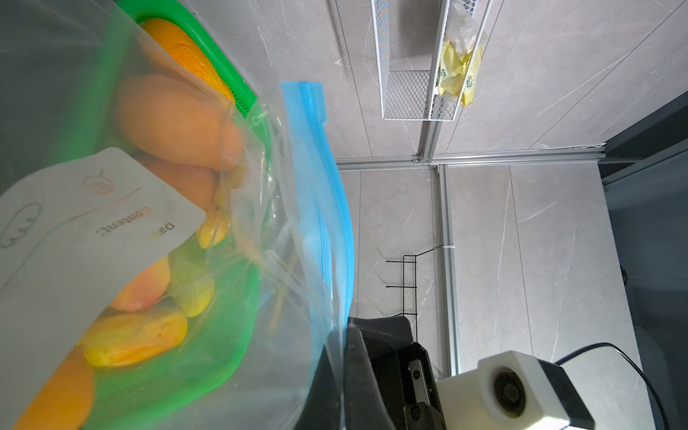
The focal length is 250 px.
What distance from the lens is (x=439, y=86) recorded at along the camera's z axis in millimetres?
405

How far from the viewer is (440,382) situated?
0.588 feet

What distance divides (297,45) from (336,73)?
0.10 meters

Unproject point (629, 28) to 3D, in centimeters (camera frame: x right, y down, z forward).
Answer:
(47.3, -29.0, 40.1)

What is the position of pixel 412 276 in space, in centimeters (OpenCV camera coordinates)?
(22.9, 19.0, 84.3)

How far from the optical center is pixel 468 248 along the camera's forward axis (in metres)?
0.82

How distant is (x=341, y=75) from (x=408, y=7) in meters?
0.18

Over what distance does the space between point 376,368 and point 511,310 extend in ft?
2.50

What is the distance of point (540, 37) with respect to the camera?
423 millimetres

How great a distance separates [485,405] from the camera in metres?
0.15

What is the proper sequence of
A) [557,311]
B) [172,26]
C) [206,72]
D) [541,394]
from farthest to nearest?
[557,311], [206,72], [172,26], [541,394]

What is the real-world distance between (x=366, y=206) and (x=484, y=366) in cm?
78.1

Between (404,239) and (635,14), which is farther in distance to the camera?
(404,239)

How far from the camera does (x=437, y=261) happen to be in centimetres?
83.5

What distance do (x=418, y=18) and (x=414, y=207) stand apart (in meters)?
0.57

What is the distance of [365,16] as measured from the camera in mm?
404

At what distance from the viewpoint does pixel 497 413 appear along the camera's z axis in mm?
141

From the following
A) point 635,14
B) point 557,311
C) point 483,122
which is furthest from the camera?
point 557,311

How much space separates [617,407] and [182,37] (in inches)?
45.73

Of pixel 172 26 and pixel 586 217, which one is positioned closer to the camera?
pixel 172 26

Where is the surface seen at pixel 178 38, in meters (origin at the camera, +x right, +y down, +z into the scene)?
(-0.163, -0.163, 0.240)

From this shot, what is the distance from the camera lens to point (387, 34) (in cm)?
40.2

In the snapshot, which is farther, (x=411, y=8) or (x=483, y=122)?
(x=483, y=122)
